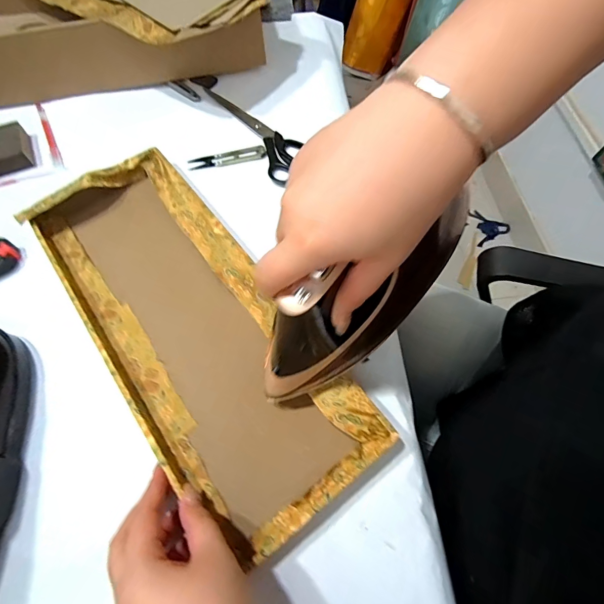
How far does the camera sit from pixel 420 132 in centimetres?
18.0

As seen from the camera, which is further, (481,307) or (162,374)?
(481,307)

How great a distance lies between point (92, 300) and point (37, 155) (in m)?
0.264

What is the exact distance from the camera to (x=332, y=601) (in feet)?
0.945

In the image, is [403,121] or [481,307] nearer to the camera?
[403,121]

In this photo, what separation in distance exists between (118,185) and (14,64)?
0.260 m

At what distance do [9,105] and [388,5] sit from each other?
1383 millimetres

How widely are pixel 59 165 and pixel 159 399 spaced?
36.6cm

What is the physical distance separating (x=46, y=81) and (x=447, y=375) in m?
0.712

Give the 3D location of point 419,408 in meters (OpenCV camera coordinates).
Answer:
(0.156, 0.141, 0.500)

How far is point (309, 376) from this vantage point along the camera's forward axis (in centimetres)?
31.1

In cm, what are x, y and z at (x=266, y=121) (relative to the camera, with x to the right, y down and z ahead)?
(-5.4, -27.3, 55.7)

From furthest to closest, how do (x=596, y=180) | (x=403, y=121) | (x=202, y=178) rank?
(x=596, y=180) > (x=202, y=178) > (x=403, y=121)

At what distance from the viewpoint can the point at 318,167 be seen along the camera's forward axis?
200mm

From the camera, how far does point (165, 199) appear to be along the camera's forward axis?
1.440ft

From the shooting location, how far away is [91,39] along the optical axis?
493 mm

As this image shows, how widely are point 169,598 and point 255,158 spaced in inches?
17.78

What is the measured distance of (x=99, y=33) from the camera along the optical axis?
48.7 cm

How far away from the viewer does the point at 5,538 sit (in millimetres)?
301

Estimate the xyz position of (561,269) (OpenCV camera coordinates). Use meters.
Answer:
(0.381, -0.047, 0.550)

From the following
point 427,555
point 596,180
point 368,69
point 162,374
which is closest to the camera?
point 427,555

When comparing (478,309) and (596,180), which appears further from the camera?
(596,180)

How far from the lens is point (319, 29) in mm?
619
